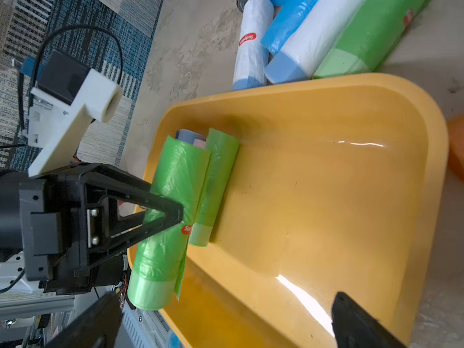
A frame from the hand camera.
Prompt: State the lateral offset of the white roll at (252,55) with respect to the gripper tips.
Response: 0.033 metres to the right

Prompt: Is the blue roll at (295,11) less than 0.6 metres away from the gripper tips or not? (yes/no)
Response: yes

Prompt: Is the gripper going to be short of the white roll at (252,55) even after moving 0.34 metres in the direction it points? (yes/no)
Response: no

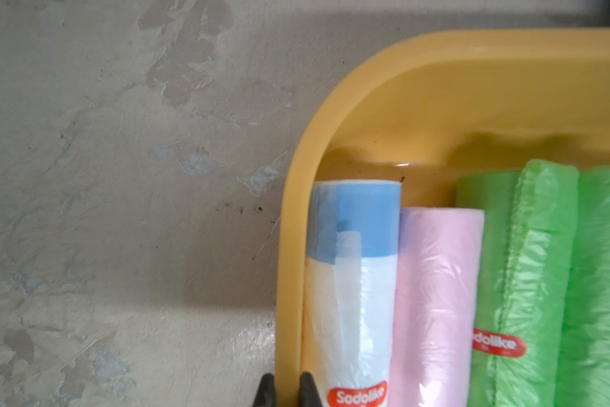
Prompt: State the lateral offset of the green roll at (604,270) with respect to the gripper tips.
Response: 0.133 metres to the right

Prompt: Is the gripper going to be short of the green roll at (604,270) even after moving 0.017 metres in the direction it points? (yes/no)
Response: yes

